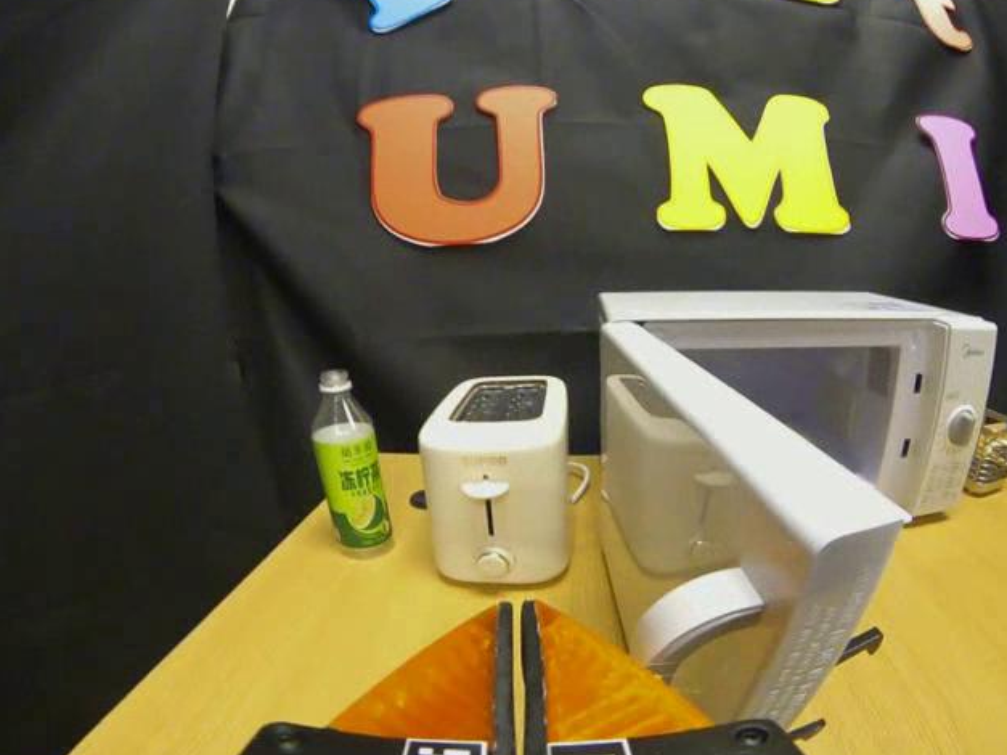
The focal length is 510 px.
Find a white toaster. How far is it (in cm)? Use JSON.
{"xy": [493, 477], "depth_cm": 38.4}
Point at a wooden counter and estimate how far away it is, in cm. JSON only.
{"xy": [262, 664], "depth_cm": 29.8}
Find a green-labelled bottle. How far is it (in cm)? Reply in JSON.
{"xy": [349, 466], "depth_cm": 43.6}
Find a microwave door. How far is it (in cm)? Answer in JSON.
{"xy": [776, 519], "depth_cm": 11.5}
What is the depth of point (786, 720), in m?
0.119
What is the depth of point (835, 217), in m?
0.704
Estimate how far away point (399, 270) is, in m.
0.717
